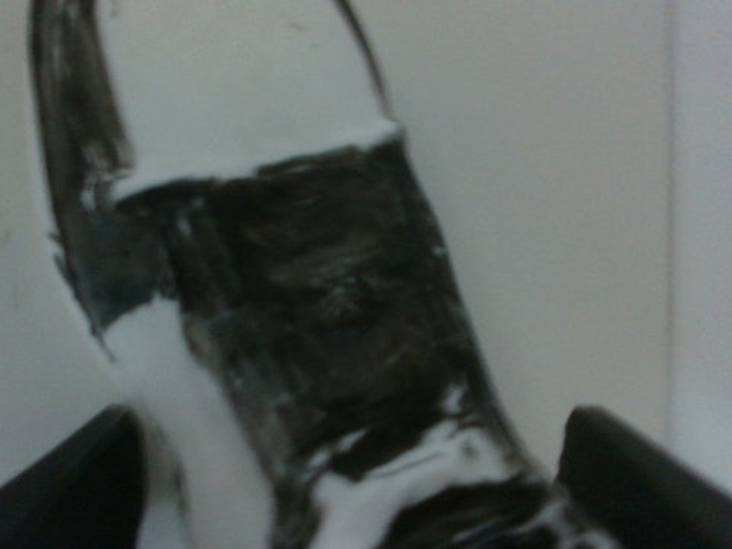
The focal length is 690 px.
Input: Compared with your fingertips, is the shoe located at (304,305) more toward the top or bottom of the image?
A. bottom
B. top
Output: B.
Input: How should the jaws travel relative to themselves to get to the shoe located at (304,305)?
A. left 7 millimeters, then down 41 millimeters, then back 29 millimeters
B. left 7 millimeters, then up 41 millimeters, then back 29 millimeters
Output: B.
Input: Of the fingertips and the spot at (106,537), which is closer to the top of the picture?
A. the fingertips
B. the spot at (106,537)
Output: A.
